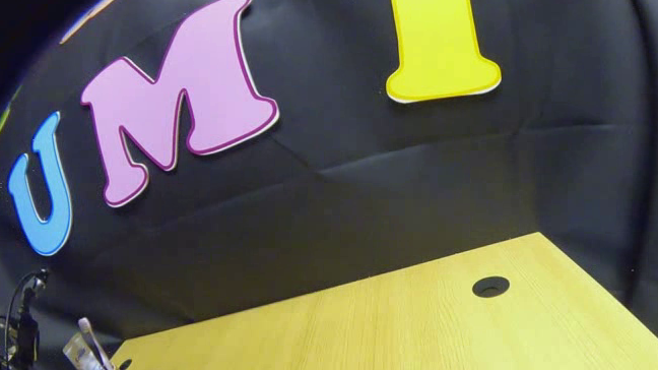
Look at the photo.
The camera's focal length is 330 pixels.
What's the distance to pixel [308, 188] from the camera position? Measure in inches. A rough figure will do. ~20 in
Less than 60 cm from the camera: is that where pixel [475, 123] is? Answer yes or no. yes
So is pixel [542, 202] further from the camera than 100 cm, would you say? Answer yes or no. no
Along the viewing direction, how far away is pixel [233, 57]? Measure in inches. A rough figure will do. ~18 in
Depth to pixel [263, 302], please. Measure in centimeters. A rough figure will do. ~60 cm
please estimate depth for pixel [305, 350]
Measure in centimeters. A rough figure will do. ~39 cm
